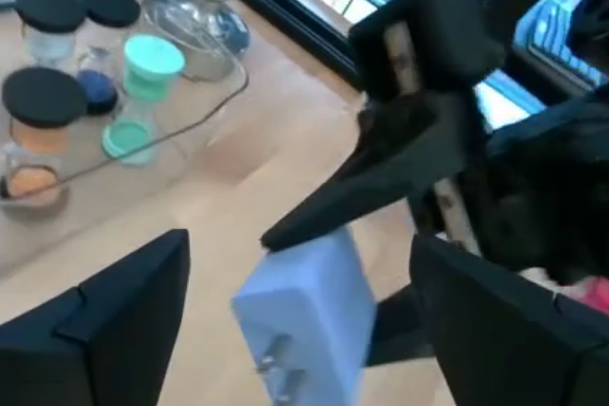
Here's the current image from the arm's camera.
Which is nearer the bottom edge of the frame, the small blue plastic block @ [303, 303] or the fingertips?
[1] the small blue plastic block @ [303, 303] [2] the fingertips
1
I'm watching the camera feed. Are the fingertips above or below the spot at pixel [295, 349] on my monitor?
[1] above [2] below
1
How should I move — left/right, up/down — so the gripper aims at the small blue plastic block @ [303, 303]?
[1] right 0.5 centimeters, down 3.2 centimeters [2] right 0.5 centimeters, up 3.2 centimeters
1
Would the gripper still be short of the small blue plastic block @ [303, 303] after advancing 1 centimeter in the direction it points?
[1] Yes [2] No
1
